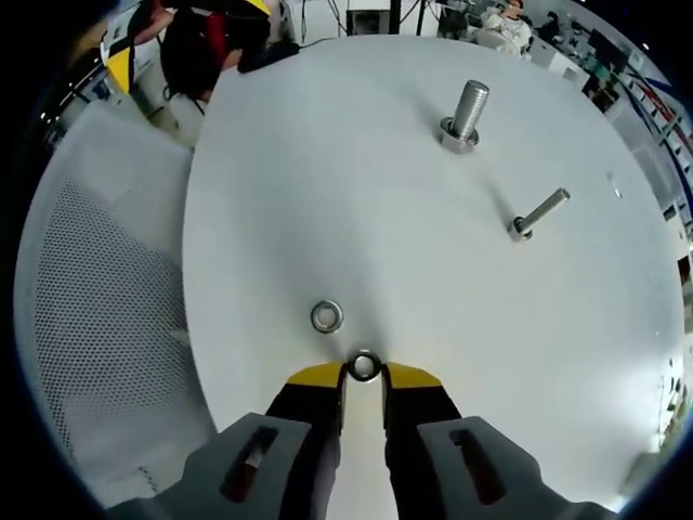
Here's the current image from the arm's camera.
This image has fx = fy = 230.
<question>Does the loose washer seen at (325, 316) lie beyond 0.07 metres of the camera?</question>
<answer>Yes.</answer>
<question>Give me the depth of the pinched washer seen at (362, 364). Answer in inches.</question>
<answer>4.8 inches from the camera.</answer>
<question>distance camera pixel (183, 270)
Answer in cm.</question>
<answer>Looks like 14.3 centimetres.</answer>
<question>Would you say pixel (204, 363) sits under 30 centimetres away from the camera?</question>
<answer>Yes.</answer>
